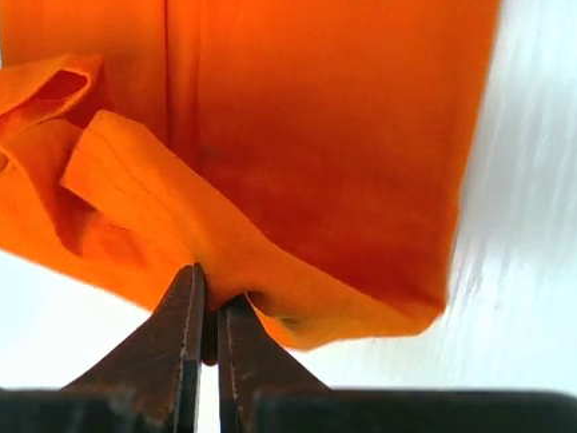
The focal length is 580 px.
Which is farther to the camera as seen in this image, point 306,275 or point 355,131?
point 355,131

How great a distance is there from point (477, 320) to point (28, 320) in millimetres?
249

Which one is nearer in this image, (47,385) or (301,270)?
(301,270)

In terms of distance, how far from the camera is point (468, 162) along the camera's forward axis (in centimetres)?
19.9

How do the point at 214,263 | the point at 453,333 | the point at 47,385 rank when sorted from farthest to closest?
1. the point at 47,385
2. the point at 453,333
3. the point at 214,263

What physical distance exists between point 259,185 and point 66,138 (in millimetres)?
77

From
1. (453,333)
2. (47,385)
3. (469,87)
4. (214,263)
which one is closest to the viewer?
(214,263)

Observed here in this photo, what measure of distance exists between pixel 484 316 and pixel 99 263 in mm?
133

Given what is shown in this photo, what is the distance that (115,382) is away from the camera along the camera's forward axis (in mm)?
81

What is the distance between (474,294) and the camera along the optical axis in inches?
8.20

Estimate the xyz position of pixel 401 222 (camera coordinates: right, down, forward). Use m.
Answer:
(0.039, 0.002, 0.211)

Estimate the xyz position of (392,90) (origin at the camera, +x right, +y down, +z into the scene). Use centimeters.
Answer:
(3.4, -4.3, 20.1)

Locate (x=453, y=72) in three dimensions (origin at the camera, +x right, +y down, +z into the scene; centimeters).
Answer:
(5.2, -4.6, 19.3)

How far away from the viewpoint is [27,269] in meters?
0.314

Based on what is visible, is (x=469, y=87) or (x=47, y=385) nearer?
(x=469, y=87)

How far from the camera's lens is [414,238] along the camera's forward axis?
0.211 m

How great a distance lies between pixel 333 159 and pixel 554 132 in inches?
2.82

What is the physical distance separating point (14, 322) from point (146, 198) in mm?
230

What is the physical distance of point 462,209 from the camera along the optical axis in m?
0.203

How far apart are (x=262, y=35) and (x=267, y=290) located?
0.115m

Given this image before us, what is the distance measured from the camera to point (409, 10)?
7.59 inches

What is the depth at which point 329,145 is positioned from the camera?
0.215 m

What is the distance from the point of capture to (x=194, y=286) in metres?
0.123
